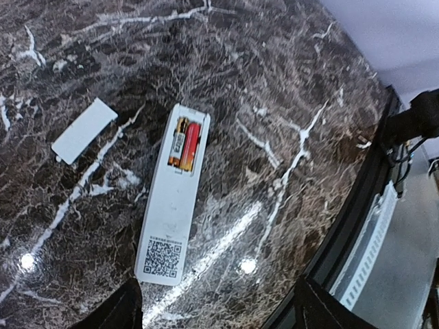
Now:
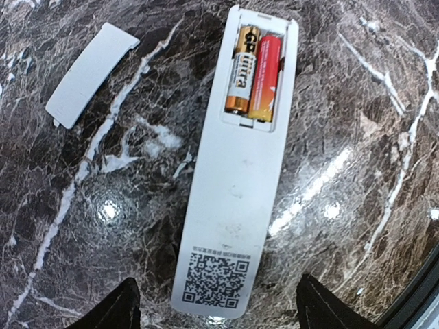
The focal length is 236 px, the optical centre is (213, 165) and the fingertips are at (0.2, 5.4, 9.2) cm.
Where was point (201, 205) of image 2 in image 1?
[154, 212]
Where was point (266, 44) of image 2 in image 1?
[191, 128]
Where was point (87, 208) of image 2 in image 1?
[76, 218]
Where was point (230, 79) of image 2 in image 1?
[171, 147]
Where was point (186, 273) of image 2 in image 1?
[146, 253]
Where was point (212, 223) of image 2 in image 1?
[160, 223]
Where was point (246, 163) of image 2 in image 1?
[178, 191]
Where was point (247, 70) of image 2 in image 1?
[180, 142]
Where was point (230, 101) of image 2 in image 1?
[170, 159]
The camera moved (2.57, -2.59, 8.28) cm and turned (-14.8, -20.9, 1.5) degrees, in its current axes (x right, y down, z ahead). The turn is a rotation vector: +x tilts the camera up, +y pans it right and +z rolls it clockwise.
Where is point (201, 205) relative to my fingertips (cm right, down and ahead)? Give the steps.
In image 1: (154, 212)
Lens distortion: small
Corrected for the turn = (154, 212) rotated by (14.8, 20.9, -1.5) degrees = (243, 150)
Parallax in y = 150 − 205 = -55 px
Pixels from centre = 150 − 165 = -15 px
Depth = (focal length × move down − pixels from centre × move ahead) / parallax = (236 × (-2.59) − (-15) × 8.28) / (-55) = (-611.24 − (-124.2)) / (-55) = -487.04 / (-55) = 8.9 cm
Right of the camera = (x − centre x) × depth / focal length = (201 − 213) × 8.9 / 236 = -0.5 cm
Down from the camera = (y − centre y) × depth / focal length = (205 − 165) × 8.9 / 236 = 1.5 cm
Offset = (right, down, depth) − fingertips = (-0.5, 1.5, 8.9) − (0.2, 5.4, 9.2) = (-0.7, -3.9, -0.3) cm
Would the fingertips close on that exact spot? no
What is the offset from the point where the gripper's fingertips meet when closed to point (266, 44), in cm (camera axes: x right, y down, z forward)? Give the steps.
In image 1: (191, 128)
Lens distortion: too large to triangulate
Estimated depth ≈ 9.7 cm
Right of the camera ≈ 2.4 cm
Down from the camera ≈ -5.6 cm
Offset = (right, down, depth) − fingertips = (2.4, -5.6, 9.7) − (0.2, 5.4, 9.2) = (2.2, -11.0, 0.5) cm
Would the fingertips close on that exact spot? no
